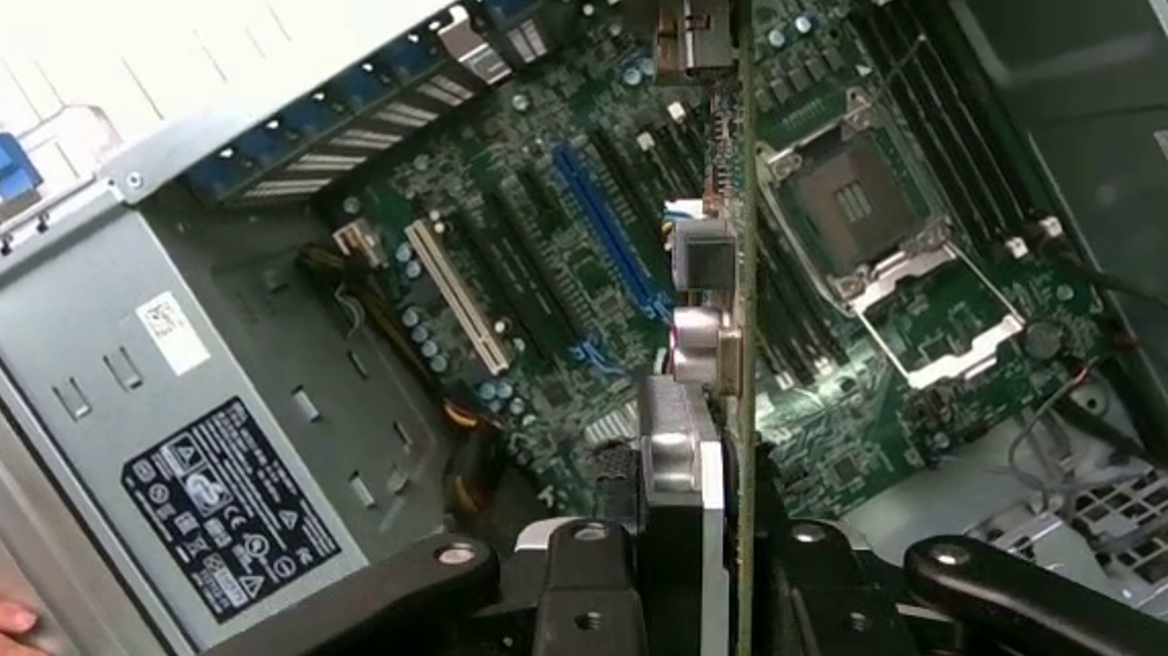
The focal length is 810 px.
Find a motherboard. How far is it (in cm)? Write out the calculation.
Position in the image: (915, 323)
Endpoints: (425, 374), (985, 83)
Span in the image = √((985 − 425)² + (374 − 83)²) = 631 px
Real span ≈ 32.3 cm
Distance from the camera = focal length × real span ÷ span in the image = 810 × 32.3 ÷ 631 = 41.5 cm
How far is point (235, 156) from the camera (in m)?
0.293
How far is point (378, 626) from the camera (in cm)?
8.6
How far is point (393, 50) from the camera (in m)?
0.285
